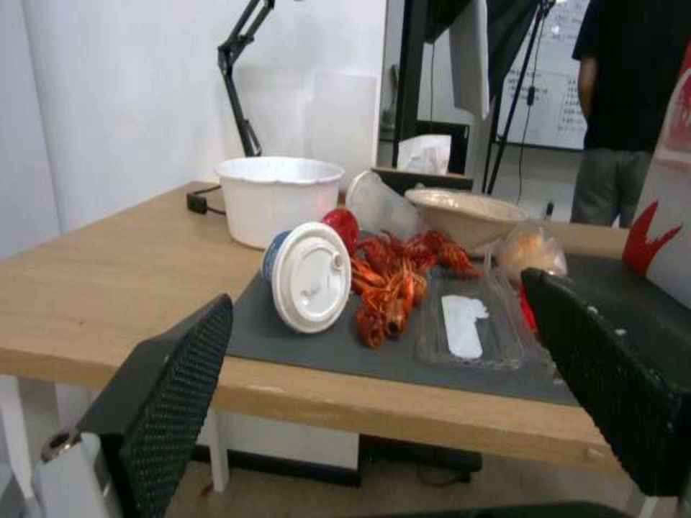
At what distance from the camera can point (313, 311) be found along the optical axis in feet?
1.154

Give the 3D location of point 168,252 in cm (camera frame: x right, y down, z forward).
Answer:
(-27.1, -1.6, 52.3)

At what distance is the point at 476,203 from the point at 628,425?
0.614m

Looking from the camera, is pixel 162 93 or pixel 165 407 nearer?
pixel 165 407

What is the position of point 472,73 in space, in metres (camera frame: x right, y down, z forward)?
(0.464, -0.548, 1.327)

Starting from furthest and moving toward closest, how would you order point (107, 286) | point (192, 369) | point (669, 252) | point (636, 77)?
point (636, 77)
point (669, 252)
point (107, 286)
point (192, 369)

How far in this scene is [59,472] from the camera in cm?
5.8

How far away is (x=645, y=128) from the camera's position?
1.365m

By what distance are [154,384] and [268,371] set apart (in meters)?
0.246

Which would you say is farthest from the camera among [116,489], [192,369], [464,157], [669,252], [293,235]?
[464,157]

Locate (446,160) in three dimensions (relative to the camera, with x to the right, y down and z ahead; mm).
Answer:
(221, -180, 801)

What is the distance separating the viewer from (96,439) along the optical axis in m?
0.063

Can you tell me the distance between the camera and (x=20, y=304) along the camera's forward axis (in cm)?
37.1

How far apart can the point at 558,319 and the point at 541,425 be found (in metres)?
0.224

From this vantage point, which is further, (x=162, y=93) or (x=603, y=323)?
(x=162, y=93)

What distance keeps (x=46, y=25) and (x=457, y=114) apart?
2.428 m

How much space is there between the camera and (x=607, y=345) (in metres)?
0.081

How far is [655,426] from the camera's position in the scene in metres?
0.068

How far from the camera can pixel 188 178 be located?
3.065 ft

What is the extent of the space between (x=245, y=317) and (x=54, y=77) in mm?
923

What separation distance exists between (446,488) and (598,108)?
4.232 feet

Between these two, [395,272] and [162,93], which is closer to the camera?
[395,272]

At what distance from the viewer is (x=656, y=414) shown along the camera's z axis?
68mm
